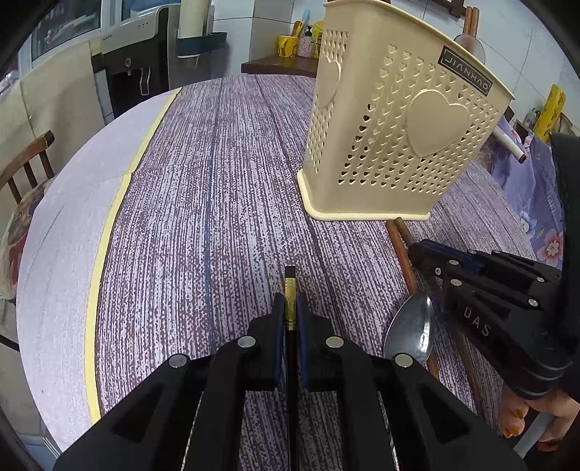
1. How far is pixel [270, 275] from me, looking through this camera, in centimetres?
13.8 cm
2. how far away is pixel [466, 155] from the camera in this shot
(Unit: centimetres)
12.4 cm
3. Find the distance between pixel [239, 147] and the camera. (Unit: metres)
0.214 m
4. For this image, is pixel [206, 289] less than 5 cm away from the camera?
no
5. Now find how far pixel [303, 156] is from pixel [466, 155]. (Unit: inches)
6.3 in
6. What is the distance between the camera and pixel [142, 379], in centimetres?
8.8 cm
